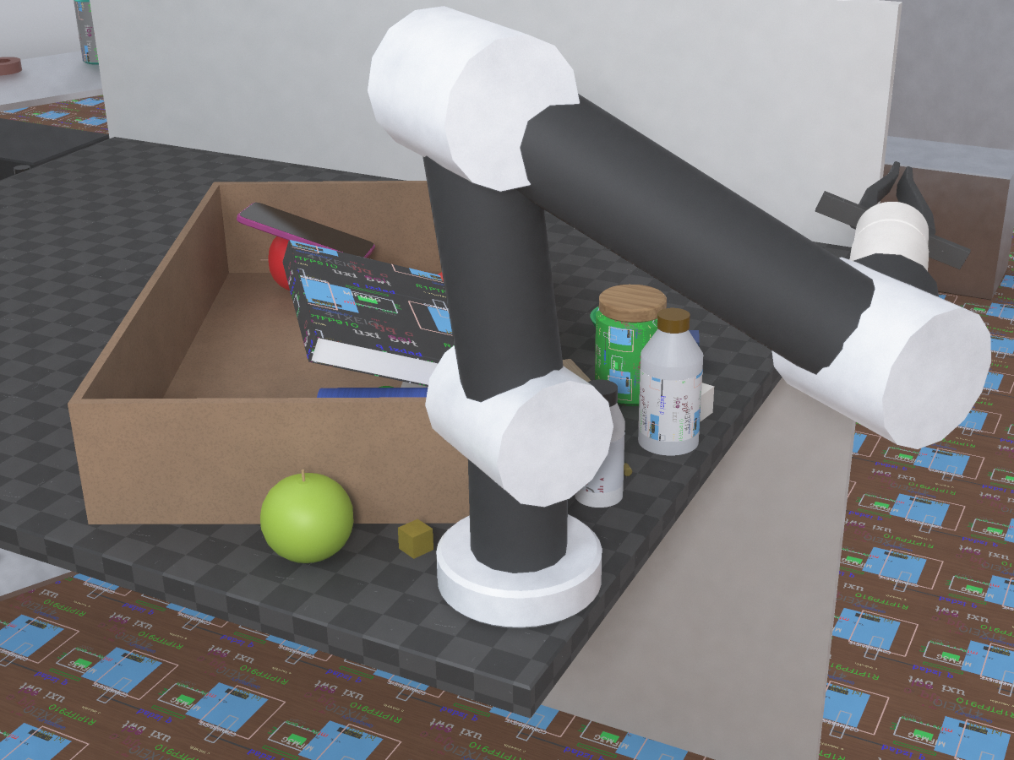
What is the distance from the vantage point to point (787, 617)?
209.7cm

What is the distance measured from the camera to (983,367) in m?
0.954

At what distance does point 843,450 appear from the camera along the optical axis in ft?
6.366

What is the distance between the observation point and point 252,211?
1640 mm

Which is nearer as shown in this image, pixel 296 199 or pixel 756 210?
pixel 756 210

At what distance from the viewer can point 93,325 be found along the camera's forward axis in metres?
1.619

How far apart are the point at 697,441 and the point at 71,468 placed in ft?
1.965

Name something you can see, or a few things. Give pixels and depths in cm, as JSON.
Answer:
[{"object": "bottle", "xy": [670, 387], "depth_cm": 129.1}, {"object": "cube", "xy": [415, 539], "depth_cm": 116.3}]

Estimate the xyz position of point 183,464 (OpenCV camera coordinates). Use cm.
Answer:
(-28.0, 7.3, 119.7)

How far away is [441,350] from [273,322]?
40.3cm

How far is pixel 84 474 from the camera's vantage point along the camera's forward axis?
1.203 m

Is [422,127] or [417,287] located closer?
[422,127]

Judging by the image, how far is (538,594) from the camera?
1.065 metres

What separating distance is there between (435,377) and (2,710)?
65.85 inches

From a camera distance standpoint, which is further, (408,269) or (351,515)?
(408,269)

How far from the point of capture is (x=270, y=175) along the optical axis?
212.5 cm

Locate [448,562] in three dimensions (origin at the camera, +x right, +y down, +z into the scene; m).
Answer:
(-0.047, 0.145, 1.101)

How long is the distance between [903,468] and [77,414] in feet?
7.636
